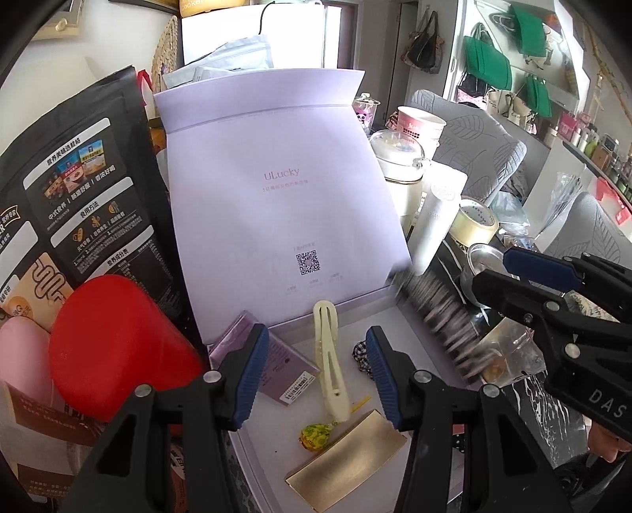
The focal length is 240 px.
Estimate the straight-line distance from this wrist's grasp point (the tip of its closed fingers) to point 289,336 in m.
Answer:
0.110

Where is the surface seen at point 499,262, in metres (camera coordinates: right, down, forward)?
(0.284, -0.007, 0.295)

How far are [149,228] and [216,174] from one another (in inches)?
3.18

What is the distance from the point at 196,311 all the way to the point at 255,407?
111mm

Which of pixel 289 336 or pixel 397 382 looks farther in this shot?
pixel 289 336

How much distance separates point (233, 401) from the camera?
0.223 ft

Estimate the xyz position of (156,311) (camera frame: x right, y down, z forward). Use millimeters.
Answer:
(-103, 29, 132)

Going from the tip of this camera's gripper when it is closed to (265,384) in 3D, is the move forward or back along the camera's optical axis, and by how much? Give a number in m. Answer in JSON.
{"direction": "forward", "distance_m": 0.061}

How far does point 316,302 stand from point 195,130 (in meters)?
0.218

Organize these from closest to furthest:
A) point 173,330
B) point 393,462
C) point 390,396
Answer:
point 390,396 → point 173,330 → point 393,462

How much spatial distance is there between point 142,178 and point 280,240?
0.441 feet

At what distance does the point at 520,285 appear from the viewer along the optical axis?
84 mm

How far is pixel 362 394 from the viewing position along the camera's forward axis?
219mm

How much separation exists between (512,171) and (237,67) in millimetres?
573

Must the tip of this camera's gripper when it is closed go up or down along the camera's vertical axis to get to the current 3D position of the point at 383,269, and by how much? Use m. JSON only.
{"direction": "up", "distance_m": 0.033}

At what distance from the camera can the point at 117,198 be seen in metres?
0.136

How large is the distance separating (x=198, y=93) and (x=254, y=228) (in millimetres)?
152

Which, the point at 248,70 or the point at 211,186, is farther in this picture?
the point at 248,70

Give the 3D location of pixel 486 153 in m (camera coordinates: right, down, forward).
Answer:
(0.416, -0.275, 0.430)

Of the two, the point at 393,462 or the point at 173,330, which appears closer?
the point at 173,330

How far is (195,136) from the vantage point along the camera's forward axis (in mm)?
204

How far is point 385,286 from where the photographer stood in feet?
0.783

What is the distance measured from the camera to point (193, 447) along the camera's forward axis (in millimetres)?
45

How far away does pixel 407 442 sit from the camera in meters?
0.184

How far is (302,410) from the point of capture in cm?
20.8

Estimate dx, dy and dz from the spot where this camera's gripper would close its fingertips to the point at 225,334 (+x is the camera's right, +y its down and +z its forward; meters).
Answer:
(-0.076, 0.023, 0.061)

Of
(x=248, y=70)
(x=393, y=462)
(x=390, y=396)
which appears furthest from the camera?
(x=248, y=70)
